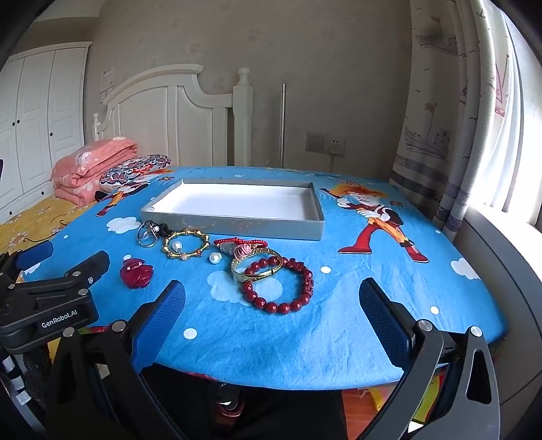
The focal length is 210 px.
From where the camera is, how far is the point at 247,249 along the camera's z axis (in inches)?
9.21

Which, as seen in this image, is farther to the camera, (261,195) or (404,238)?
(261,195)

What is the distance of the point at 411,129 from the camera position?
0.506 m

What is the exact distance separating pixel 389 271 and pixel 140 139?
1477 mm

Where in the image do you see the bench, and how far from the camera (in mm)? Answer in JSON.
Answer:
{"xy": [339, 338], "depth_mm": 161}

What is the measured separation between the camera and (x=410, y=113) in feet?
1.650

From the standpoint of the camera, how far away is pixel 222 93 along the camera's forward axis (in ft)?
2.928

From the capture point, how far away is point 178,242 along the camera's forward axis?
0.867ft

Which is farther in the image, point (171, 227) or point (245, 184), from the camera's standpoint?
point (245, 184)

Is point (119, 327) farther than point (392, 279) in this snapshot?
No

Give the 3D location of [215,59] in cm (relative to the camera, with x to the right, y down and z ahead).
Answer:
(-29.7, -85.6, 80.8)

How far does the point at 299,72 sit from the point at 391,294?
36.79 inches

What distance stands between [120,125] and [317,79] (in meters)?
1.374

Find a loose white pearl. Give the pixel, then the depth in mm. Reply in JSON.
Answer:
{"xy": [214, 258], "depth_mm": 244}

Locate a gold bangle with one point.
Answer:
(256, 266)

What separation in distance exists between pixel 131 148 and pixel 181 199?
110.6 centimetres

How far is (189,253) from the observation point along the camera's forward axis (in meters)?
0.252

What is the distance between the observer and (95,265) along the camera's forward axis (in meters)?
0.116

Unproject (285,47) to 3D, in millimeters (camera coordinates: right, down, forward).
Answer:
(59, -811, 705)

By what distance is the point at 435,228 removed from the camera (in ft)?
1.129
